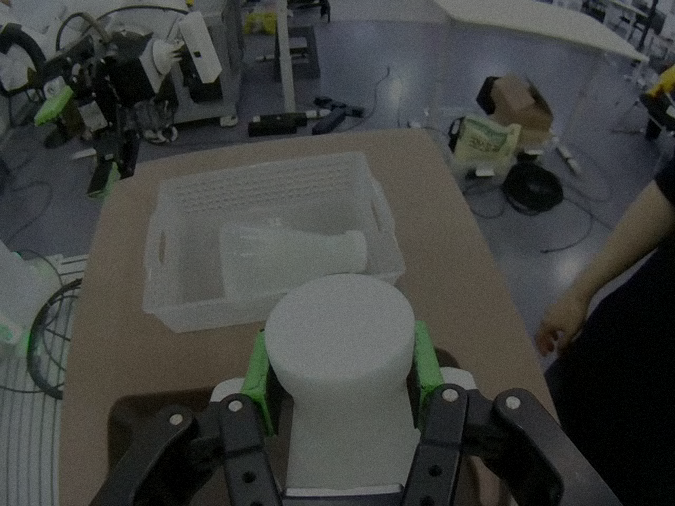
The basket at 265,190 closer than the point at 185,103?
yep
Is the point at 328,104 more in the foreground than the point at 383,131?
nope
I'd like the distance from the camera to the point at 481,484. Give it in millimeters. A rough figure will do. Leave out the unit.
323
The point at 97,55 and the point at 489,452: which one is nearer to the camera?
point at 489,452
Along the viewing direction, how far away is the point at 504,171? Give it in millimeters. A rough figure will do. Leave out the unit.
1727
